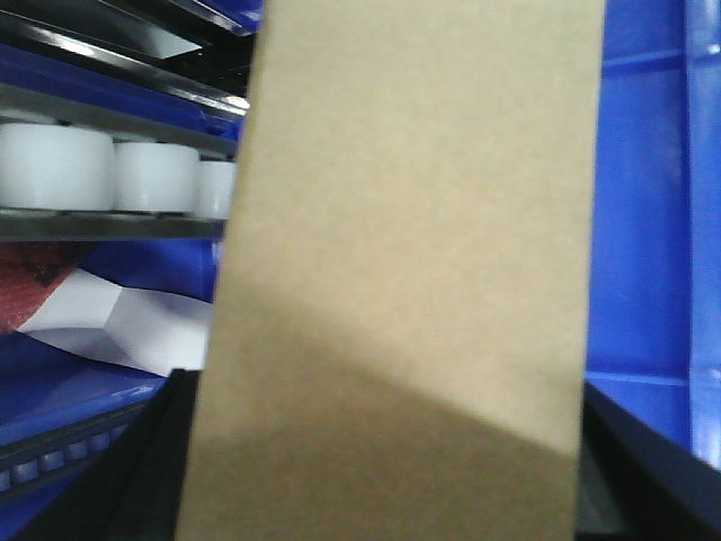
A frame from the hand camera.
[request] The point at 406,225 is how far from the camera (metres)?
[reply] 0.080 metres
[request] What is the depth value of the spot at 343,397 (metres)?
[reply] 0.078 metres
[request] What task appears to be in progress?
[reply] Apparently handling a tan object with a gripper.
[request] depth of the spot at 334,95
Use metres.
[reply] 0.084 metres
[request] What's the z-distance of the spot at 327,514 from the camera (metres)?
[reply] 0.075 metres
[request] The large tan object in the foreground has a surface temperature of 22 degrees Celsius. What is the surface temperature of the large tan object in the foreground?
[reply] The surface temperature of the large tan object is 22 degrees Celsius.
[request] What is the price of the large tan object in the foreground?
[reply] The photo cannot show the price of the large tan object.
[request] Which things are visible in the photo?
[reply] A large tan object, white cylindrical items, blue structures, metallic bars, a white sheet-like piece, a reddish item and dark gripper parts.
